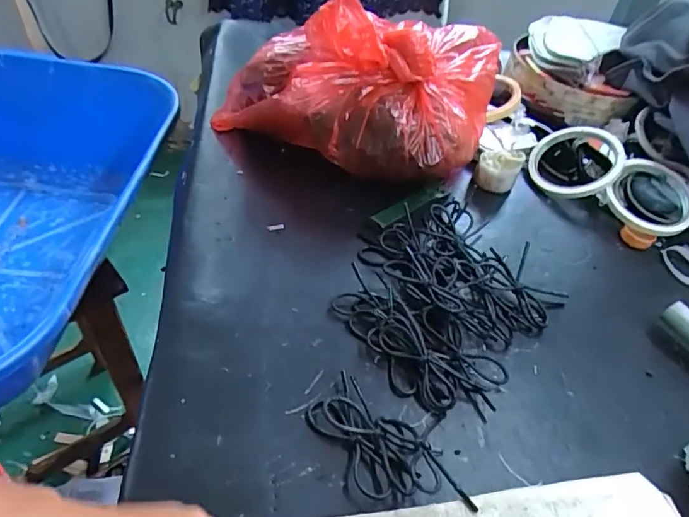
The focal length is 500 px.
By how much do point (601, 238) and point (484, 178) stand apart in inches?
5.05

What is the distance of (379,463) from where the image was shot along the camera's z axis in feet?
0.99

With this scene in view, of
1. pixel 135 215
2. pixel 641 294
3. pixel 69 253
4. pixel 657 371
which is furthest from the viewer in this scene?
pixel 135 215

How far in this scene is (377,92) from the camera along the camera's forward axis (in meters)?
0.44

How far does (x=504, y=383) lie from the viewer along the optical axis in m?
0.35

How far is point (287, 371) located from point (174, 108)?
1.720 ft

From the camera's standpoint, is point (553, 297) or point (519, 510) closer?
point (519, 510)

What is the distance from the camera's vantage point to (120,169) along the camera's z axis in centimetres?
82.9

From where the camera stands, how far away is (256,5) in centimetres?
139.7

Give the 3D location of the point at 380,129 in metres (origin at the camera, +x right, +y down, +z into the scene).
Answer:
(0.031, -0.113, 0.436)

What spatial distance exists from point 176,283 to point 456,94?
316 mm

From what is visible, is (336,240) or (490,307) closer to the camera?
(490,307)

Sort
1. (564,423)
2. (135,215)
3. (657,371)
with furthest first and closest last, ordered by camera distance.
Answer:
1. (135,215)
2. (657,371)
3. (564,423)

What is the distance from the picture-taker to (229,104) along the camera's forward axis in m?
0.52

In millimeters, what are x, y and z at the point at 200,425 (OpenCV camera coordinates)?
(-87, 101, 302)

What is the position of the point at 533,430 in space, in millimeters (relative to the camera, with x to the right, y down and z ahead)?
(128, 117, 338)

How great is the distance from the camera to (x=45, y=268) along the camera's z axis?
2.298ft

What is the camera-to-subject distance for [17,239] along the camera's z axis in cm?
73.6

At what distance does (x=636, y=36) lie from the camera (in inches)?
23.95

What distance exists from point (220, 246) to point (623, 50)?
1.781ft

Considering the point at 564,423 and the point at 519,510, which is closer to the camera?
the point at 519,510

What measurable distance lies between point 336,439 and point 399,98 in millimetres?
291

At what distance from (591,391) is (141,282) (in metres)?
1.15
